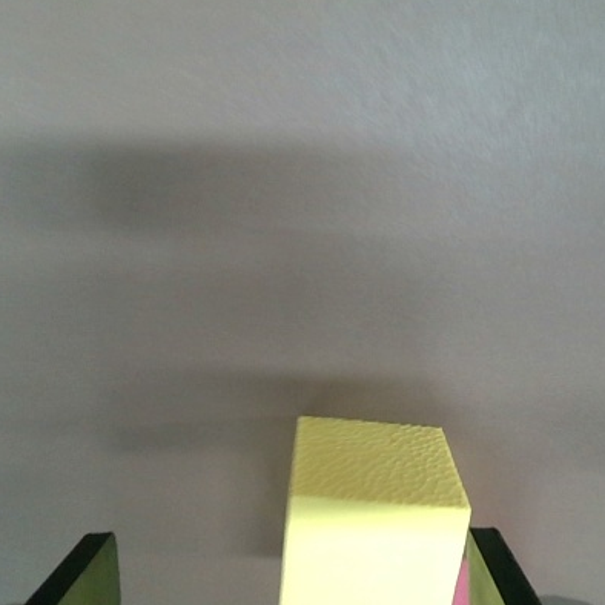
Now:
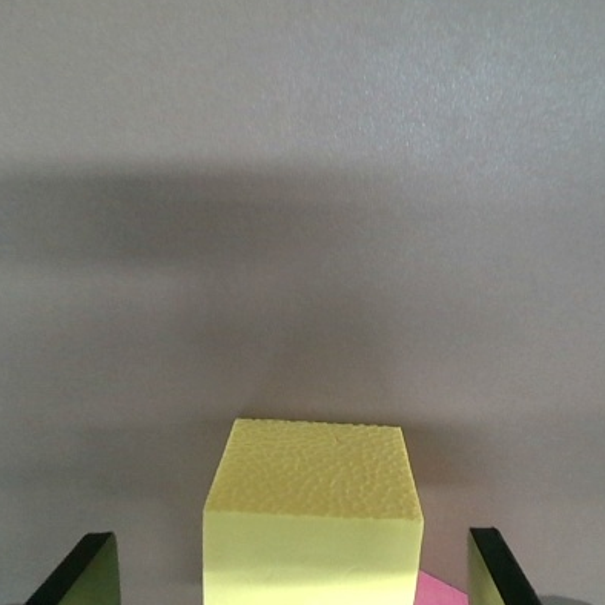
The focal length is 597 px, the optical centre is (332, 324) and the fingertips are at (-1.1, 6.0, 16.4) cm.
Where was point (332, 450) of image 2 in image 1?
[387, 447]
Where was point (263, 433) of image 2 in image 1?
[326, 430]
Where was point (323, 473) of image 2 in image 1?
[383, 467]
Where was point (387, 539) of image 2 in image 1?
[442, 524]
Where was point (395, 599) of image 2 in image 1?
[445, 572]
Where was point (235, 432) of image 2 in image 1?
[302, 428]
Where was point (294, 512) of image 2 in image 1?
[364, 499]
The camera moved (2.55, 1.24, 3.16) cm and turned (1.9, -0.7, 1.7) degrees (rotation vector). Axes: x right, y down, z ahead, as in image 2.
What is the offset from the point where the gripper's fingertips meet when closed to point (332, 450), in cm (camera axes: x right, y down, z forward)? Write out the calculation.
In image 1: (387, 447)
Lens distortion: small
Corrected for the turn = (387, 447) rotated by (-1.9, 0.7, -1.7) degrees = (399, 466)
Disparity in x = 399 - 332 = 67 px
Pixels from centre = 399 - 332 = 67 px
Depth = (focal length * move right - pixels from centre * move ahead) / disparity = (597 * 2.55 - 67 * 3.16) / 67 = (1522.35 - 211.72) / 67 = 1310.63 / 67 = 19.6 cm
Right of the camera = (x - centre x) * depth / focal length = (332 - 332) * 19.6 / 597 = 0.0 cm
Down from the camera = (y - centre y) * depth / focal length = (450 - 324) * 19.6 / 597 = 4.1 cm
From the fingertips = (right, down, depth) - fingertips = (0.0, 4.1, 19.6) - (-1.1, 6.0, 16.4) = (1.1, -1.9, 3.2) cm
Is that point where the fingertips would close? no
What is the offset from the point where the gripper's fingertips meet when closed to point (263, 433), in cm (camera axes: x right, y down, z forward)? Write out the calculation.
In image 1: (326, 430)
Lens distortion: small
Corrected for the turn = (326, 430) rotated by (-1.9, 0.7, -1.7) degrees = (337, 451)
Disparity in x = 337 - 263 = 74 px
Pixels from centre = 337 - 332 = 5 px
Depth = (focal length * move right - pixels from centre * move ahead) / disparity = (597 * 2.55 - 5 * 3.16) / 74 = (1522.35 - 15.8) / 74 = 1506.55 / 74 = 20.4 cm
Right of the camera = (x - centre x) * depth / focal length = (263 - 332) * 20.4 / 597 = -2.4 cm
Down from the camera = (y - centre y) * depth / focal length = (433 - 324) * 20.4 / 597 = 3.7 cm
From the fingertips = (right, down, depth) - fingertips = (-2.4, 3.7, 20.4) - (-1.1, 6.0, 16.4) = (-1.3, -2.3, 4.0) cm
Is that point where the fingertips would close? no
